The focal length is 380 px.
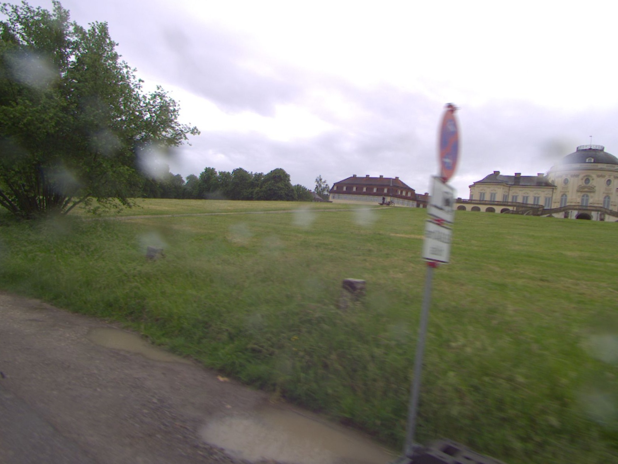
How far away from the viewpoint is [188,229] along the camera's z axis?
49.4 feet

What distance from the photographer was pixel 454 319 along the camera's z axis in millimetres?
5293

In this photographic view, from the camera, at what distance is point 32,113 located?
31.8 feet

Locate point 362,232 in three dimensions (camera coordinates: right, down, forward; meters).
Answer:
(2.35, 0.05, 16.71)

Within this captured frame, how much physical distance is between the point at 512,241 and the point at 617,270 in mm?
6619

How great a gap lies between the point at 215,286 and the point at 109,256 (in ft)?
9.31

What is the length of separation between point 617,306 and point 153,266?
8510 millimetres

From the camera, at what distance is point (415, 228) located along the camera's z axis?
20673mm

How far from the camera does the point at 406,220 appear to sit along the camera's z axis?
27416 millimetres

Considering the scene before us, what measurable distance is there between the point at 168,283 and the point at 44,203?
9.37 m

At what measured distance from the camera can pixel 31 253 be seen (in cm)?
903

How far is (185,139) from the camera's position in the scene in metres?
15.3

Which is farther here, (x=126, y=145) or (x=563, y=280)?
(x=126, y=145)

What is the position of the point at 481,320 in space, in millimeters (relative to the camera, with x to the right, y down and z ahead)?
(2359, 1163, 5078)

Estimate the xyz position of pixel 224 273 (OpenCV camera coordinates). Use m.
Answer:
(-1.60, 0.76, 7.38)

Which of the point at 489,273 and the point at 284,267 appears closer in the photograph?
the point at 284,267

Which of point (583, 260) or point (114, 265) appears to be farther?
point (583, 260)

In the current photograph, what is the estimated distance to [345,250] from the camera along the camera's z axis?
11497 millimetres

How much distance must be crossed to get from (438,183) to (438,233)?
411 mm

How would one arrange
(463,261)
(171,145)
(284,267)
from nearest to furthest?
(284,267)
(463,261)
(171,145)

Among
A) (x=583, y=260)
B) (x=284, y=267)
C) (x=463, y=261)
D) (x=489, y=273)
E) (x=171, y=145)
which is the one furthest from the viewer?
(x=171, y=145)

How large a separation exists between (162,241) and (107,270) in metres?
2.31

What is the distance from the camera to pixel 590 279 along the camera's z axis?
8.45m
